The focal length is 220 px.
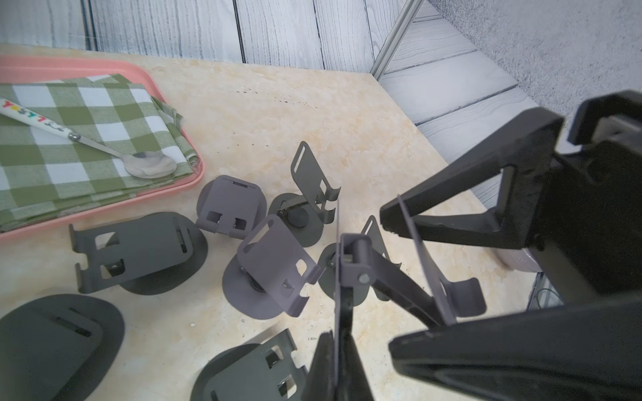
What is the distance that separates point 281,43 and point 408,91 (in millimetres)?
398

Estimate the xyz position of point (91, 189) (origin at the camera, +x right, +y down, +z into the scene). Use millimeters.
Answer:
(-233, -22, 220)

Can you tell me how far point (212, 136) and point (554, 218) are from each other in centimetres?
37.6

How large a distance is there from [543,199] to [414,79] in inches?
27.14

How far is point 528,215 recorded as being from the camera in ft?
0.361

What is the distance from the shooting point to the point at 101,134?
25.0 cm

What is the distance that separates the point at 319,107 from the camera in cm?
50.0

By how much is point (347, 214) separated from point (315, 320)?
0.544ft

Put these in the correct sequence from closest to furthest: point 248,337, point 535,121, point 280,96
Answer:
point 535,121 → point 248,337 → point 280,96

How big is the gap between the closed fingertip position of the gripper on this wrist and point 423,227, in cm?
7.0

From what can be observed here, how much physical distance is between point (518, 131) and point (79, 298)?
31.7 cm

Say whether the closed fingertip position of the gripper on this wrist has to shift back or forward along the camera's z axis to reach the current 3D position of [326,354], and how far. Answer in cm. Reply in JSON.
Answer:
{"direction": "back", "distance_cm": 1.8}

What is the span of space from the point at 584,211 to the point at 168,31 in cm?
54.8

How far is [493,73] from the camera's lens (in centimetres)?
54.4

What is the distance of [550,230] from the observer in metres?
0.108

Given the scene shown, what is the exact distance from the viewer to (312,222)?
331mm

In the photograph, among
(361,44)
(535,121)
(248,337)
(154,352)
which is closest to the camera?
(535,121)

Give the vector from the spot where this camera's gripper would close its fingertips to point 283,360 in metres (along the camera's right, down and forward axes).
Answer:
(-0.044, 0.083, 0.122)

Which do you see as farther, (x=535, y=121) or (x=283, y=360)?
(x=283, y=360)

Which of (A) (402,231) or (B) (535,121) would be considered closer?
(B) (535,121)

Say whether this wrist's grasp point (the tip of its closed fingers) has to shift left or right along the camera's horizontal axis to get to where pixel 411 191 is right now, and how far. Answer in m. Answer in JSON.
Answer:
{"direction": "right", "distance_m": 0.040}

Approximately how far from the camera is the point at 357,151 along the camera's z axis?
0.475m

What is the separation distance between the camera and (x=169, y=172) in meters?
0.257

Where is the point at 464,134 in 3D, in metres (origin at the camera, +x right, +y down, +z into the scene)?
(0.374, -0.203, 0.620)

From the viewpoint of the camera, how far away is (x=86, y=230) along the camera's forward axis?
0.658ft

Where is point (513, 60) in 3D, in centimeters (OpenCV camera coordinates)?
(42.4, -32.8, 51.5)

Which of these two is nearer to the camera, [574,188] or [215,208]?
[574,188]
